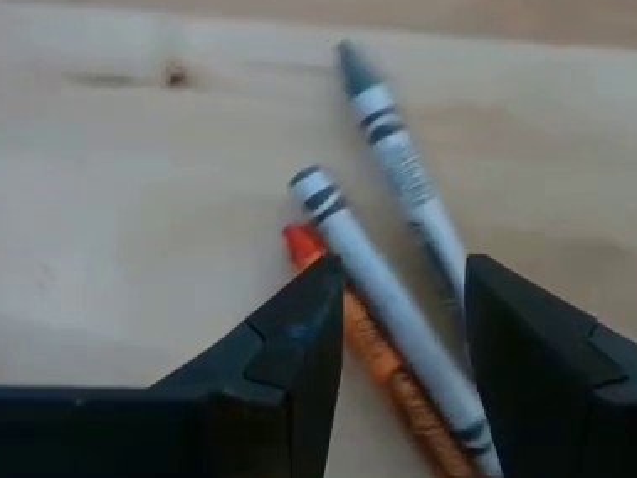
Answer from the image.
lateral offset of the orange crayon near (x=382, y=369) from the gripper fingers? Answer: About 5 millimetres left.
